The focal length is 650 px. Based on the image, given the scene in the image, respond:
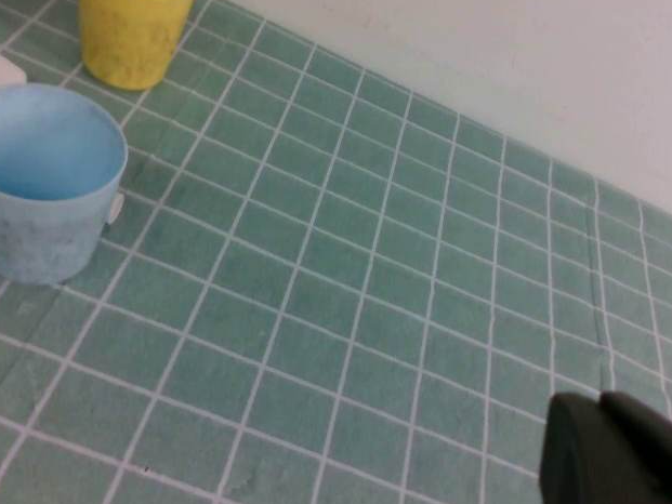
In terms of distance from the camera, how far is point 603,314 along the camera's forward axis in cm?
54.0

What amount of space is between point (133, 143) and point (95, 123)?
11.1 cm

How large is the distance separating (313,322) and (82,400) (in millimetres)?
147

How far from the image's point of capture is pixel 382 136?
57.0cm

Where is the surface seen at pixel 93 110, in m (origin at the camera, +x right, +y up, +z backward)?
(-0.126, 0.074, -0.342)

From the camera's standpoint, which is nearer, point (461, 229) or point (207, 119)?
point (207, 119)

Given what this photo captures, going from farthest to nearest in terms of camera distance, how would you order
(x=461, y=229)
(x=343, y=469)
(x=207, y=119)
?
(x=461, y=229)
(x=207, y=119)
(x=343, y=469)

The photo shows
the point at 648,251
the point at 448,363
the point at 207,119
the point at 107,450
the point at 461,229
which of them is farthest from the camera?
the point at 648,251

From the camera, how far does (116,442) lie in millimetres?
329

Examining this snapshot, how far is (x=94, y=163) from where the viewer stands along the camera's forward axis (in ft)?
1.175

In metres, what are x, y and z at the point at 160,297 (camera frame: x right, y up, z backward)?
(-0.104, -0.027, -0.389)

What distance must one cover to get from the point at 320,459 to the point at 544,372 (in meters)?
0.194

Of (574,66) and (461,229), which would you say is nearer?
(461,229)

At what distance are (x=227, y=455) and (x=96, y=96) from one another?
0.275 m

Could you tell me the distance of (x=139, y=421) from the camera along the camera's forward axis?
1.115ft

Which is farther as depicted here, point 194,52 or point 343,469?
point 194,52

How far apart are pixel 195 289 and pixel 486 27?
0.360m

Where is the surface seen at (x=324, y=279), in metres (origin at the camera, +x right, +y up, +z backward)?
(-0.008, -0.019, -0.447)

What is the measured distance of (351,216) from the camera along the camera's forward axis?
0.495 metres

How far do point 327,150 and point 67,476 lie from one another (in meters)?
0.314

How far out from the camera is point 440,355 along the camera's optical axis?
0.446 meters

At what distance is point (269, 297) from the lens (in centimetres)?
42.0

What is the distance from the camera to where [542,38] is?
0.581m
